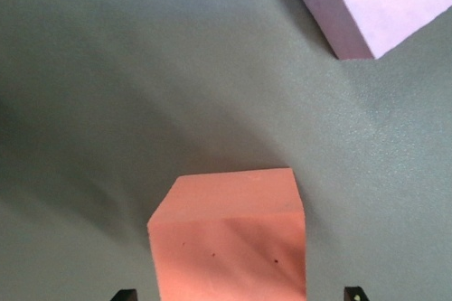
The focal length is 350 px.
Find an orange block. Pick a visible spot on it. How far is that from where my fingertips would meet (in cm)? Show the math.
Where the fingertips would meet: at (242, 292), depth ≈ 16.4 cm
Orange block: at (231, 257), depth ≈ 14.2 cm
Ahead = object depth − fingertip depth = 14.2 − 16.4 = -2.2 cm
Right of the fingertips ≈ -0.3 cm
Down from the fingertips ≈ -2.2 cm
Straight-line distance = √(ahead² + right² + down²) = √((-2.2)² + (-0.3)² + (-2.2)²) = 3.1 cm
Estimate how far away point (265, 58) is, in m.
0.174
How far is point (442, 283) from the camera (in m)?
0.213
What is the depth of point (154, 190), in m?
0.192
